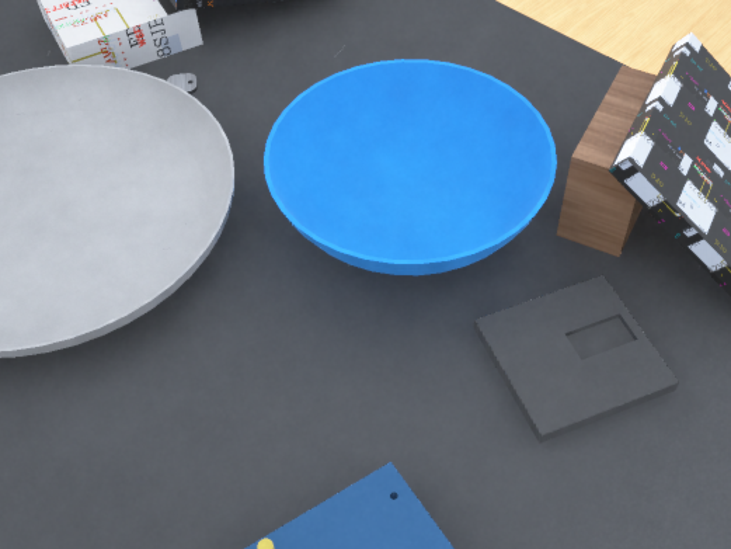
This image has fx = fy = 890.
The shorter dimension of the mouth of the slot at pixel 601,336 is 0.8 inches.
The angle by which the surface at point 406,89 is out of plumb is 29°.
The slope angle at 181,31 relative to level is 90°.
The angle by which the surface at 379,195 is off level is 0°.
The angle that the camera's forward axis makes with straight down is 39°.
